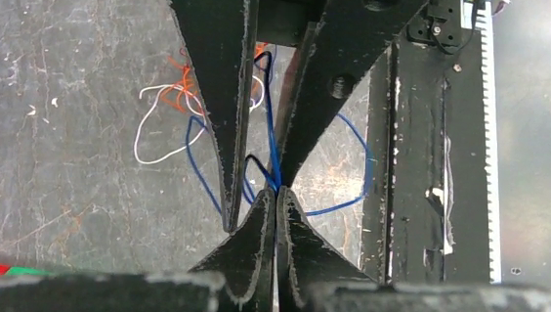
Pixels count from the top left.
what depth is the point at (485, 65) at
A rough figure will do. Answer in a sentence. The depth is 21 in.
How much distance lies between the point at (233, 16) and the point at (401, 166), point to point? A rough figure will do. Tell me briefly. Best guess: 16 in.
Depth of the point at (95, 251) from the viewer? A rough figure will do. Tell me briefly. 17 in.
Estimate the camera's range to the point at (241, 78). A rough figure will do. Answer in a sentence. I'd estimate 5 in.
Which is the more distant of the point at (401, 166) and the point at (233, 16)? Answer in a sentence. That's the point at (401, 166).
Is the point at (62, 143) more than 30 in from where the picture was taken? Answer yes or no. No
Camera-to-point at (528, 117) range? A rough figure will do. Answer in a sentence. The depth is 20 in.
